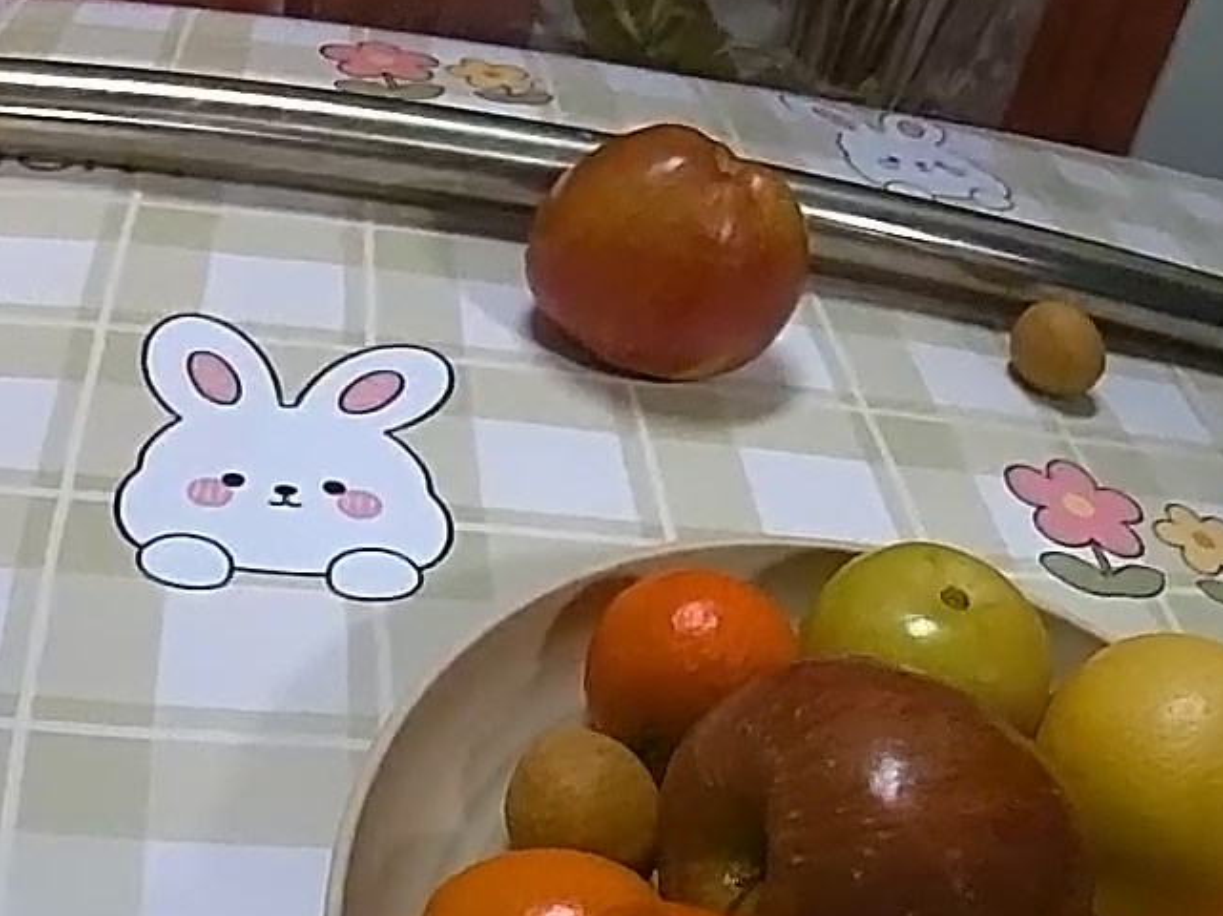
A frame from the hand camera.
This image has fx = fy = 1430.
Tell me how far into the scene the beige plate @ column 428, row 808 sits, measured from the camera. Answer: 21.9 cm
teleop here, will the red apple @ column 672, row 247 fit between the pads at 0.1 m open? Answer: Yes
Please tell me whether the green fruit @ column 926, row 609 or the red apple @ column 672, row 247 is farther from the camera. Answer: The red apple
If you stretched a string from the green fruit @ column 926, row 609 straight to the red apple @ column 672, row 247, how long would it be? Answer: 12.2 cm
